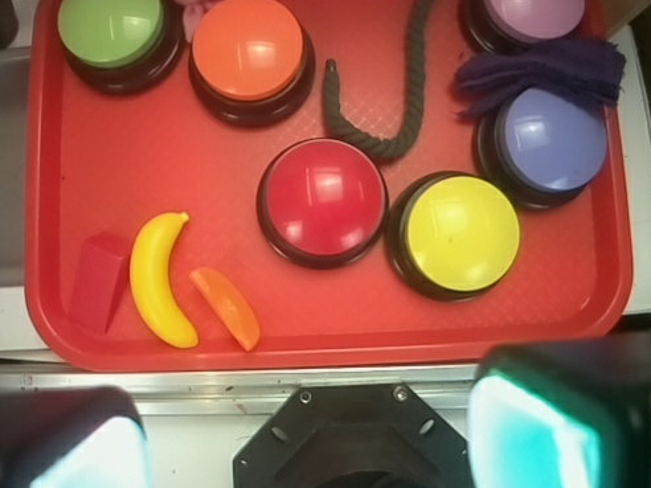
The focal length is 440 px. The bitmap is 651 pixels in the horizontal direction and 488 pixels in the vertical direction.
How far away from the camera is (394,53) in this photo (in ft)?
1.026

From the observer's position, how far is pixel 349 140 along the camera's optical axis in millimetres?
291

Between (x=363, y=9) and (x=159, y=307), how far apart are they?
9.90 inches

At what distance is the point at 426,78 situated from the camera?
0.311 m

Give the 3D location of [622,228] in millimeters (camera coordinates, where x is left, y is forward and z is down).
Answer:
(-201, 290, -11)

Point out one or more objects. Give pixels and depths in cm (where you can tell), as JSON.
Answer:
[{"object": "dark green twisted rope", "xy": [413, 74]}, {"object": "green button", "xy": [114, 17], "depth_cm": 27.6}, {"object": "red tray", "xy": [60, 306], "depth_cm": 28.5}]

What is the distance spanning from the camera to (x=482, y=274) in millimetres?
267

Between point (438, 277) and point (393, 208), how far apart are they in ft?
0.184

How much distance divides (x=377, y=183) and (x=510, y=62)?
117 mm

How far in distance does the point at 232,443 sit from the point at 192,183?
0.579ft

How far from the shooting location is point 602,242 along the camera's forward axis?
0.976 feet

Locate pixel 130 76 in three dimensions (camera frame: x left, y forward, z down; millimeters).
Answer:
(131, 288, -113)

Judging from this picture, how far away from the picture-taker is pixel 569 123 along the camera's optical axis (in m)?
0.275

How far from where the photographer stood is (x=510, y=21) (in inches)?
11.34

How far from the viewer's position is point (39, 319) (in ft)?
0.893
